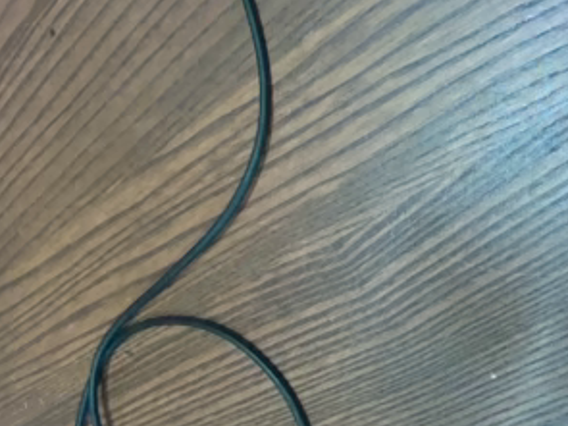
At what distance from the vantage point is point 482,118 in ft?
0.688

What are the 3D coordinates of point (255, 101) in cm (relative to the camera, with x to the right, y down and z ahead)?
(-1.1, -4.4, 25.2)

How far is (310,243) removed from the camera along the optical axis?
244 millimetres

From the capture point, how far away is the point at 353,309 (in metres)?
0.237

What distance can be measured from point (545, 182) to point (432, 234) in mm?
42

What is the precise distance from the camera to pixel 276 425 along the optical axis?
256 mm

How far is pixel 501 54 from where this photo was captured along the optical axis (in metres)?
0.206

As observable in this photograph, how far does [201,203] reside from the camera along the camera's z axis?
26.8 cm

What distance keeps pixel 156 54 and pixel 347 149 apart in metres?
0.098

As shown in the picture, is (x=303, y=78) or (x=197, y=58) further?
(x=197, y=58)

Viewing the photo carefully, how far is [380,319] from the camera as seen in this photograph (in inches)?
9.12

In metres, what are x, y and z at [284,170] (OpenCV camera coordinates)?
(0.000, -0.016, 0.248)

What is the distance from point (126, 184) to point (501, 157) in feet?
0.540

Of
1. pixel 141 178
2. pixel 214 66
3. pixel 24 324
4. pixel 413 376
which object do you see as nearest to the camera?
pixel 413 376

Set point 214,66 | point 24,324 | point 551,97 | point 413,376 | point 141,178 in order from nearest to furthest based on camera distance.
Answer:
point 551,97, point 413,376, point 214,66, point 141,178, point 24,324

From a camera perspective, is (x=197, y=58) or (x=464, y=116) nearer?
(x=464, y=116)

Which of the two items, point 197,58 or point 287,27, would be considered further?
point 197,58

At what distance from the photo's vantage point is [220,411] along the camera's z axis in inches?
10.60

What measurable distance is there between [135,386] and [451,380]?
150mm

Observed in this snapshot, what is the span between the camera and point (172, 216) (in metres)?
0.276

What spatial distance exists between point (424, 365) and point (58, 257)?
0.611 ft

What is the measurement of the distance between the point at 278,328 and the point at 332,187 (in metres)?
0.062

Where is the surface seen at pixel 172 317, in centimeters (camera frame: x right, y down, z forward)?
(-4.9, 4.6, 27.9)
